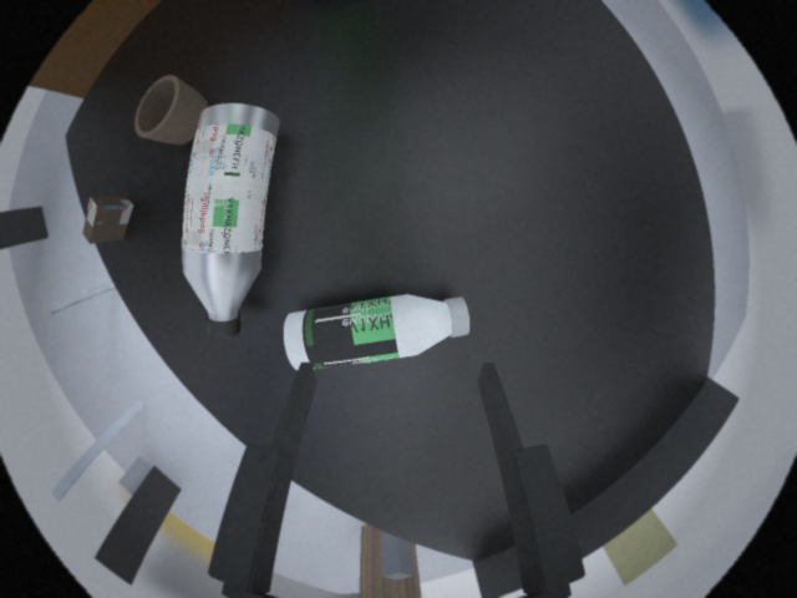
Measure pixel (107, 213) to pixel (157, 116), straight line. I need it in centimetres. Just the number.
11
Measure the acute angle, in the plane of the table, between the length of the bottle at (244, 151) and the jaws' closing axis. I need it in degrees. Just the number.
82
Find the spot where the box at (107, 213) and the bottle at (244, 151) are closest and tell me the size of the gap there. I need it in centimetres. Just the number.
13
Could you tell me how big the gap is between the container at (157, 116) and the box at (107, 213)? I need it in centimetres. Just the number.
8
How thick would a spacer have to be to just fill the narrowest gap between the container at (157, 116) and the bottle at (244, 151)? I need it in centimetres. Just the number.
3
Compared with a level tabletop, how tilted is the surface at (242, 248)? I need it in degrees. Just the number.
61
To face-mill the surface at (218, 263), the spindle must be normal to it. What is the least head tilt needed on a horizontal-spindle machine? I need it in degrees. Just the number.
60
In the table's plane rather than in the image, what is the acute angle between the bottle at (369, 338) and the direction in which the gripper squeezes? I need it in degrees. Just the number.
9
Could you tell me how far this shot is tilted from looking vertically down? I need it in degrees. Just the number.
16
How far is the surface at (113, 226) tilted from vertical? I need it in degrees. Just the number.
0
